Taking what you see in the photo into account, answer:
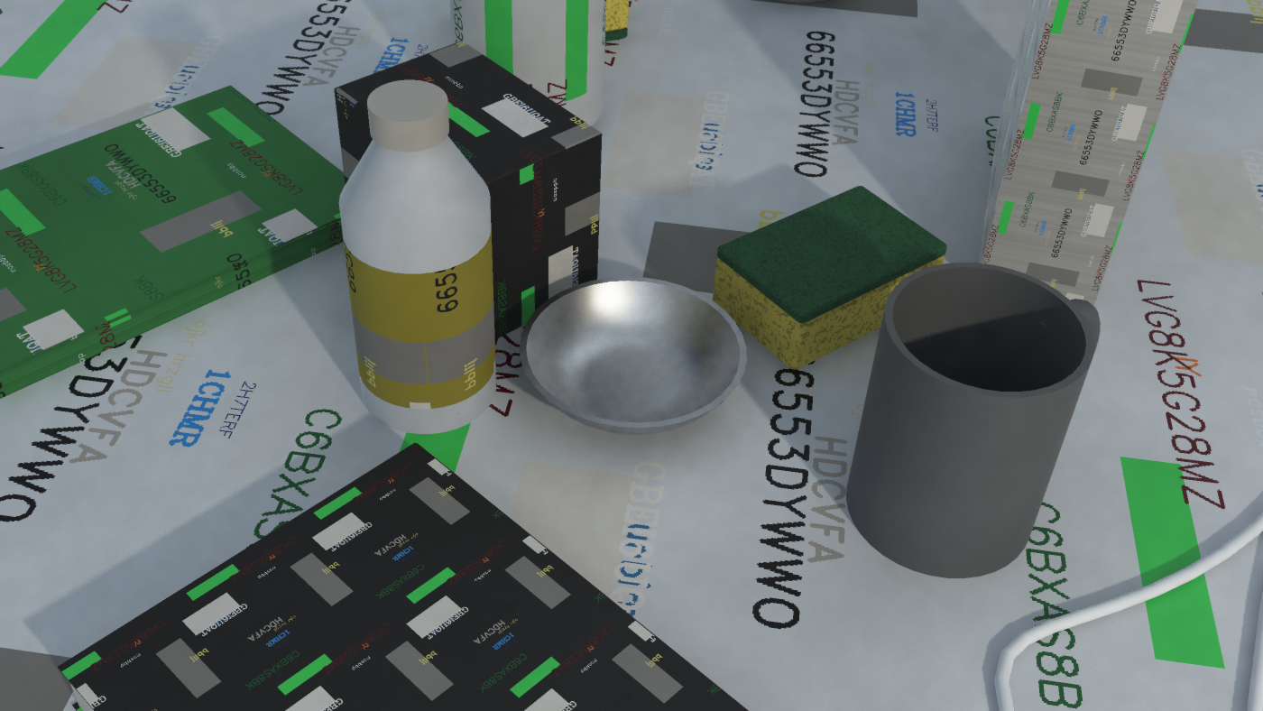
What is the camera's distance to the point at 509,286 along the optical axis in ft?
2.066

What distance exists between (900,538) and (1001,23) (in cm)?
47.2

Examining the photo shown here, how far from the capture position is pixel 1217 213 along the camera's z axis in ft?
2.447

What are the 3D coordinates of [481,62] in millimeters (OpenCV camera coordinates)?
(-71, -139, 657)

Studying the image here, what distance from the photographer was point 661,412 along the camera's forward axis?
60.7cm

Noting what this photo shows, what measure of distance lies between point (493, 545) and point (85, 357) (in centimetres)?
22.9

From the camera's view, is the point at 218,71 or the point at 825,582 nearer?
the point at 825,582

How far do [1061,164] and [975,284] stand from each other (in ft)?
0.391

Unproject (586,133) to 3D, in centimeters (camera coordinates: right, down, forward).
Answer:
(-2.0, -9.8, 61.5)

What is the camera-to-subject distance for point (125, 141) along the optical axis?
0.729 meters

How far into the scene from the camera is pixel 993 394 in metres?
0.485

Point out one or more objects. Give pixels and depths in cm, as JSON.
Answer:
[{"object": "mug", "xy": [957, 442], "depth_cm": 50.2}, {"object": "sponge", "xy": [821, 273], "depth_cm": 63.6}]

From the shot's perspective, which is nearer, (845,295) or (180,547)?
(180,547)

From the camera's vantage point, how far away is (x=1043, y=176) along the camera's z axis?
25.01 inches

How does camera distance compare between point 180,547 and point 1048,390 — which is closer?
point 1048,390

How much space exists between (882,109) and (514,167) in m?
0.301

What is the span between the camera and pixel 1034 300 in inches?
21.15

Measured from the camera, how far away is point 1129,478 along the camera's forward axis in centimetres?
59.5
